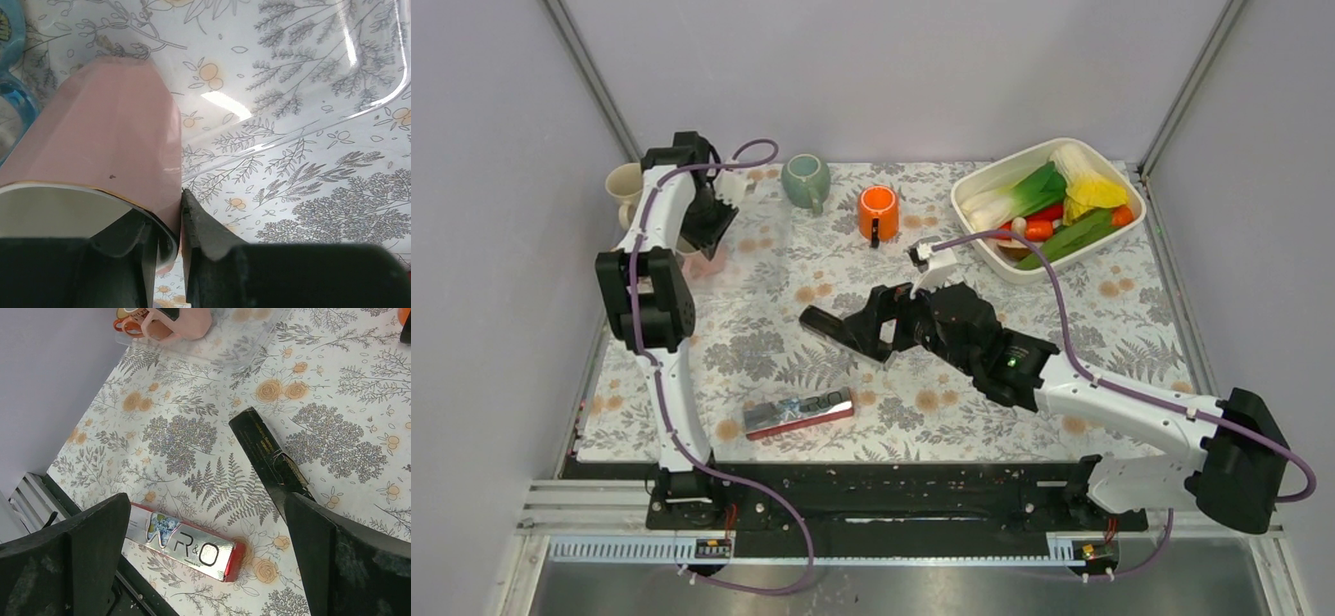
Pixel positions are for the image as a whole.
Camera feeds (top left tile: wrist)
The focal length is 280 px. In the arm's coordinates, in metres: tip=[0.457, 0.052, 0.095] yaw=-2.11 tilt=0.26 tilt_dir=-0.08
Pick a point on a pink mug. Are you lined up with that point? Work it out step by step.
Pink mug: pixel (105, 148)
Spot straight below the gripper: (182, 119)
Error right in the image ≈ -0.022 m
Error up in the image ≈ 0.044 m, after correcting for the viewing angle (in raw pixels, the point is below the landing spot)
Image right, in the arm's axes = (cos(yaw), sin(yaw)) = (cos(-2.11), sin(-2.11)) = (-0.513, -0.858)
Image up, in the arm's axes = (-sin(yaw), cos(yaw)) = (0.858, -0.513)
Move = error right × image right + error up × image up = -0.022 × (-0.513, -0.858) + 0.044 × (0.858, -0.513) = (0.049, -0.004) m
Goal = tip + move = (0.457, 0.052) + (0.049, -0.004) = (0.506, 0.048) m
Distance to move = √(0.049² + (-0.004)²) = 0.049 m
Lined up (within 0.02 m)? 0.049 ≥ 0.02, so no
